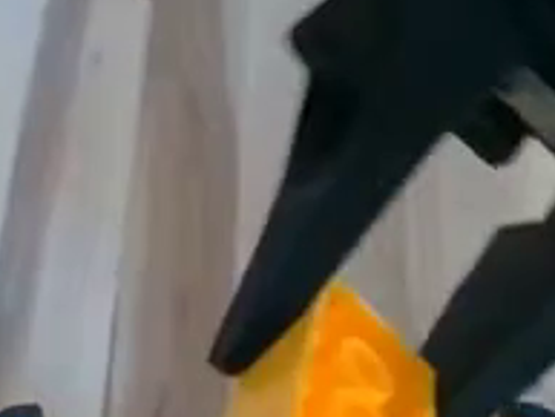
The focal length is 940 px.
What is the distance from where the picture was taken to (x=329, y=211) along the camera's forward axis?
0.502 feet

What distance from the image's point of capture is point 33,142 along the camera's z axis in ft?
1.146

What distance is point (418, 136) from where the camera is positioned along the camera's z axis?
0.155 m

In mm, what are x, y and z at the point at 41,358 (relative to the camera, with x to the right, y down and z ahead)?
(-80, 50, 304)

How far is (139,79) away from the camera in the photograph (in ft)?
1.257

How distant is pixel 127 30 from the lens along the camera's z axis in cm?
39.5

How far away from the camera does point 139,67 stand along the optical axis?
15.23 inches

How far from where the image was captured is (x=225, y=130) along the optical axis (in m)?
0.383

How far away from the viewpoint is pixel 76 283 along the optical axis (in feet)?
1.064

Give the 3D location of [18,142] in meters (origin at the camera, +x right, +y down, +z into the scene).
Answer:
(-0.098, -0.025, 0.347)

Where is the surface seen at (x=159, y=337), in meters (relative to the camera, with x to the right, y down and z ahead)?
(-0.042, 0.046, 0.324)

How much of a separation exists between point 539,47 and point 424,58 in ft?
0.071

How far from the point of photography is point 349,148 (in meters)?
0.153

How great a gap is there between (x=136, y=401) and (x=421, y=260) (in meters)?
0.135
